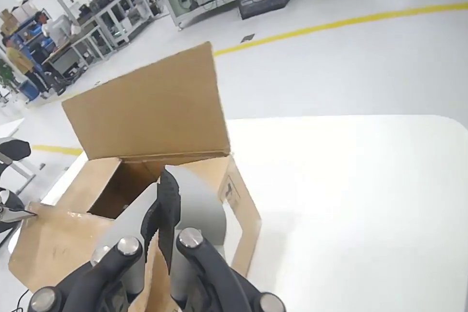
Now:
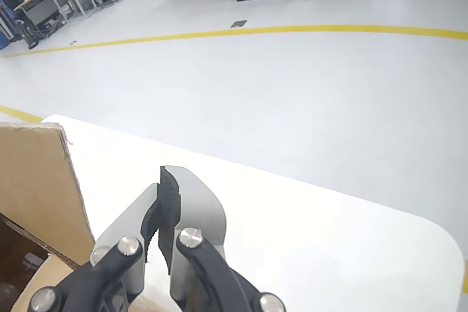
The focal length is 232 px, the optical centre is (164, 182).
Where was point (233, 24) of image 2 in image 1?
[242, 39]
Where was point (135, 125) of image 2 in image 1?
hidden
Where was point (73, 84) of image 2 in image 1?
hidden
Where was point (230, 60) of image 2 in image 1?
[245, 69]
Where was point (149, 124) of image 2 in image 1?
hidden
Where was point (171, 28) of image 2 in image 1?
hidden
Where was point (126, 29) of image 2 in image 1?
[143, 63]
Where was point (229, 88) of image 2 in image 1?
[249, 94]
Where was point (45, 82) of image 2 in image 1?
hidden
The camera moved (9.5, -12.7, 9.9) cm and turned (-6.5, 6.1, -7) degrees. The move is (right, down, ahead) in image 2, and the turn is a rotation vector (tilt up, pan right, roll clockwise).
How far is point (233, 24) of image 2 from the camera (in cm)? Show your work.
In image 1: (242, 39)
Lens distortion: too large to triangulate
Depth ≈ 207.2 cm
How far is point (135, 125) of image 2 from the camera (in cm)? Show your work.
In image 1: hidden, so can't triangulate
Depth ≈ 165.8 cm
